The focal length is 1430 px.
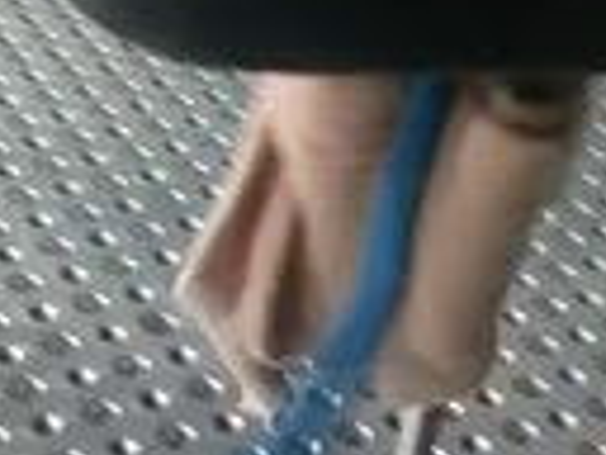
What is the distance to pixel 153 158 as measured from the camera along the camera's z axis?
0.46 m

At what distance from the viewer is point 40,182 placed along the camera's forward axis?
43.9 cm

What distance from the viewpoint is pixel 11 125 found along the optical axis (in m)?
0.47

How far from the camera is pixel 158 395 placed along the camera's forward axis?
0.37 meters

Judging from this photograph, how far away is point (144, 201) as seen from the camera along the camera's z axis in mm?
439

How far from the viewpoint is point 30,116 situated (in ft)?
1.54

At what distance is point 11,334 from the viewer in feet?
1.24

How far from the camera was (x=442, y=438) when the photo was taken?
0.36 meters

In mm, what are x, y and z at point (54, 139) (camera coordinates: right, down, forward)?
(-80, -28, 461)

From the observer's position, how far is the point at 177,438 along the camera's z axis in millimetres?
358
